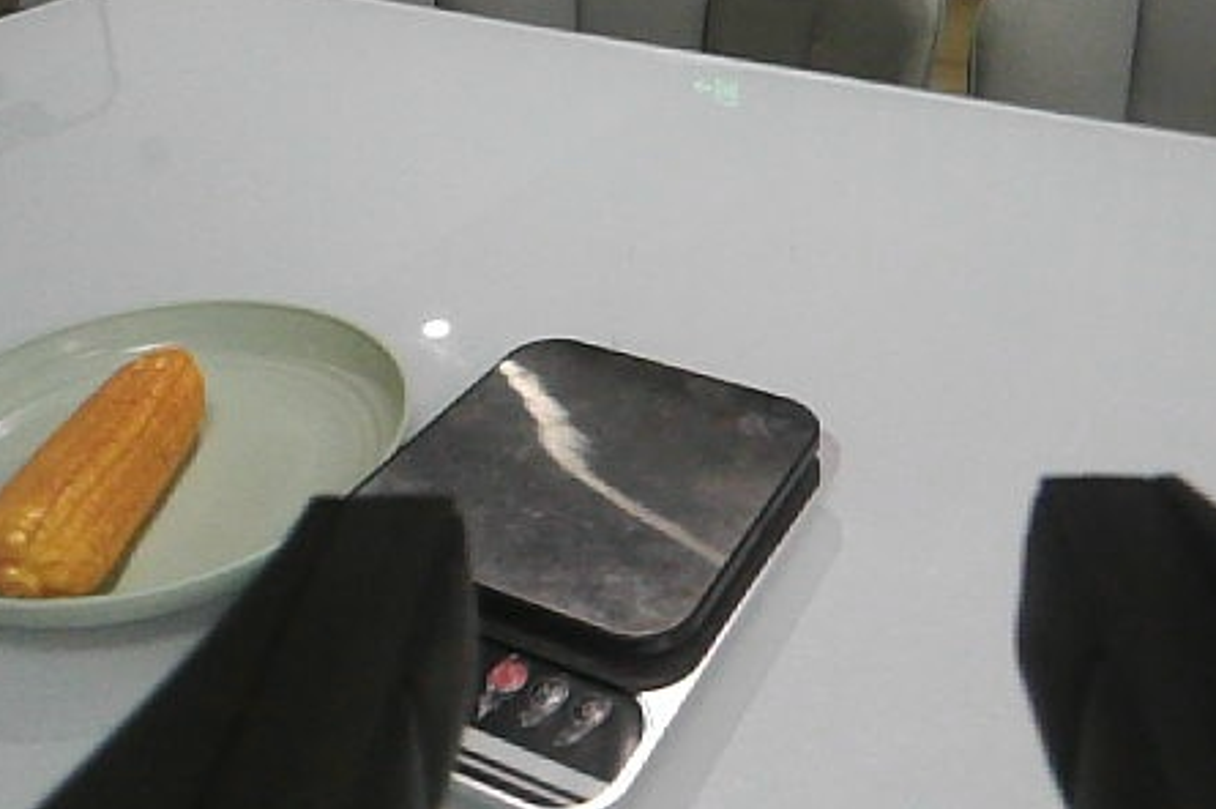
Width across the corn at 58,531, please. 1.8in
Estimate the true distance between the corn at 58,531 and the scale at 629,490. 7.5in
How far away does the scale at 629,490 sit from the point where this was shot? 18.7in
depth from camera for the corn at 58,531 17.8in
